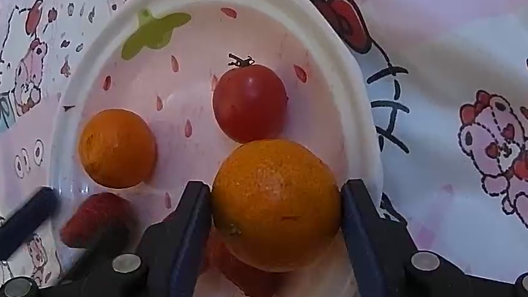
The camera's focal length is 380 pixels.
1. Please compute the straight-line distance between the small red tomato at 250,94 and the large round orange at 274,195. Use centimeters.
Around 5.7 cm, point to point.
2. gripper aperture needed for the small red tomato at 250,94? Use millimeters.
Just about 32 mm.
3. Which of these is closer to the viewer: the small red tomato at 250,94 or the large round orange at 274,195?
The large round orange is closer to the camera.
